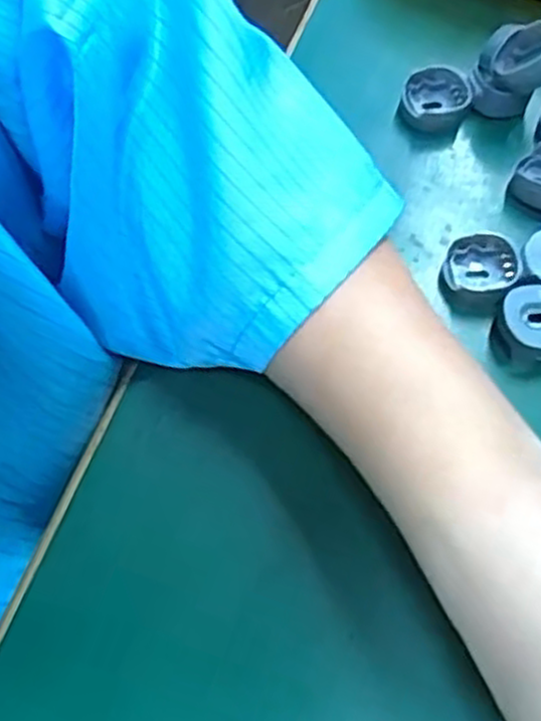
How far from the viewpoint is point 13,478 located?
0.275 metres

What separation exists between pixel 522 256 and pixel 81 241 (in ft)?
0.517

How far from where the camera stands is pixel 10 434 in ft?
0.876

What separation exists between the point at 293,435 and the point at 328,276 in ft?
0.222

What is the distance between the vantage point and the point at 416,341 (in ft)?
0.712

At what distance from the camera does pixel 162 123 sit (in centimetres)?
24.1

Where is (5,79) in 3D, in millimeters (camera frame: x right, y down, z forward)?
(-72, -78, 212)

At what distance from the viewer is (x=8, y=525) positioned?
0.283m

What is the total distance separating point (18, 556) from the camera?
0.288 meters

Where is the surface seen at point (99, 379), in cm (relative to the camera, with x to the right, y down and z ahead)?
(-5.6, 0.5, 26.6)

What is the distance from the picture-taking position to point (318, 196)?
0.746ft

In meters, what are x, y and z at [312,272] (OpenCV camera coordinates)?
(0.013, -0.026, 0.222)

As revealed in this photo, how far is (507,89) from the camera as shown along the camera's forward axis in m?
0.307

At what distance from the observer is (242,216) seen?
220 mm
